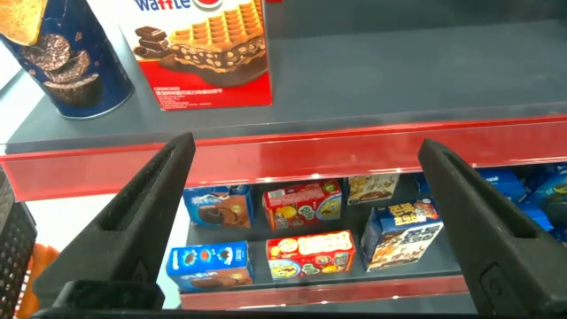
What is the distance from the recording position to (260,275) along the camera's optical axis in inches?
21.88

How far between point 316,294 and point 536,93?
0.473 meters

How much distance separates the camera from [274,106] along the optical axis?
9.42 inches

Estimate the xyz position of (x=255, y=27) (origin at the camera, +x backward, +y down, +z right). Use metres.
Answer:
(-0.190, -0.091, -0.019)

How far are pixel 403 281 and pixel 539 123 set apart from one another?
1.356ft

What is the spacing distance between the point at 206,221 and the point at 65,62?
0.468m

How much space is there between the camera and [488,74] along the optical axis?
25.5cm

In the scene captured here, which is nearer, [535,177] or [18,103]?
[18,103]

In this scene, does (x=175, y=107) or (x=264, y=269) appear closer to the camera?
(x=175, y=107)

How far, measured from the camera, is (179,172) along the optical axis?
11.0cm

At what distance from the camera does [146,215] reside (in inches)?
3.29

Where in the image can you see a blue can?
(66, 62)

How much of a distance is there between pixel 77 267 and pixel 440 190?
0.384ft

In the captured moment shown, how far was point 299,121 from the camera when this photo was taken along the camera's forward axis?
0.226m

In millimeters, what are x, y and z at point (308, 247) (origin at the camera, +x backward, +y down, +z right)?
(-502, 146, 42)

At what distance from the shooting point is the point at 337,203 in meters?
0.598

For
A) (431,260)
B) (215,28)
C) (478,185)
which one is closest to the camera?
(478,185)

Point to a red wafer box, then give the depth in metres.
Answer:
[199, 49], 0.198 metres

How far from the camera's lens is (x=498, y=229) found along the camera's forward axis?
0.079m
